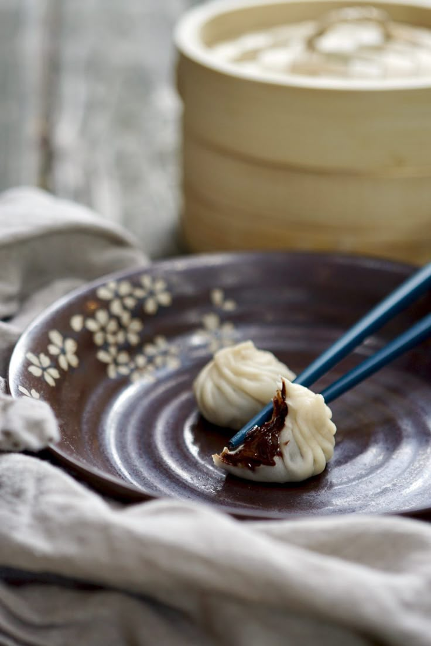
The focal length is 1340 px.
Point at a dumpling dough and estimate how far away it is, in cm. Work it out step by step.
Pixel: (293, 440)
Edges: (238, 476), (329, 408)
Apparent size = √((329 − 238)² + (476 − 408)²) = 114 px
Actual size ≈ 4.7 cm
Depth = focal length × actual size / apparent size = 1340 × 4.7 / 114 = 55.2 cm
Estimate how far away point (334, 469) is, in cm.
56.7
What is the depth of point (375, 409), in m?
0.61
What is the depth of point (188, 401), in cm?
62.7
